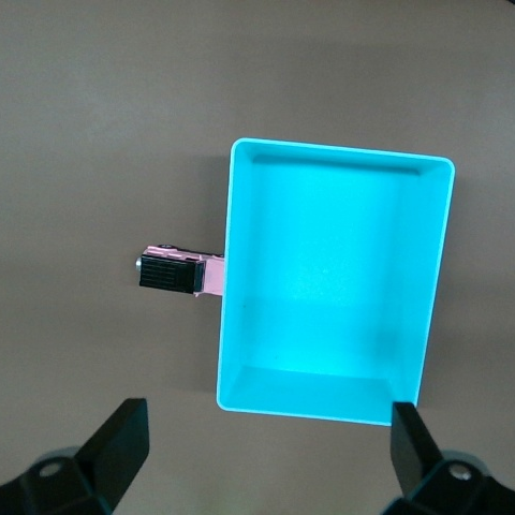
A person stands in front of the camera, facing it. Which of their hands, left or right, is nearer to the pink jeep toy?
right
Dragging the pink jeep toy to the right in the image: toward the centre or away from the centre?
toward the centre
